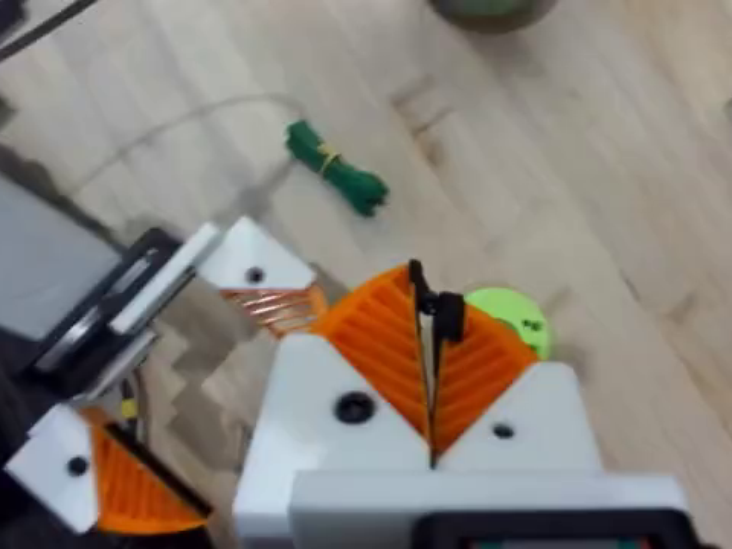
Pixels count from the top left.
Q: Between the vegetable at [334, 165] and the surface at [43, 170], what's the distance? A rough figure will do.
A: Around 26 cm
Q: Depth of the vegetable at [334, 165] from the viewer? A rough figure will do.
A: Around 47 cm
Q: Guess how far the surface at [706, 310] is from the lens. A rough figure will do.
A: Around 45 cm
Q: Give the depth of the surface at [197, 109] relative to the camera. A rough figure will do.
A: Around 51 cm
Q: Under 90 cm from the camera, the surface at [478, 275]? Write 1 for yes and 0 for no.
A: 1
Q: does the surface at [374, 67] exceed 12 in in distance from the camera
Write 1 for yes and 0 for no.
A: 1
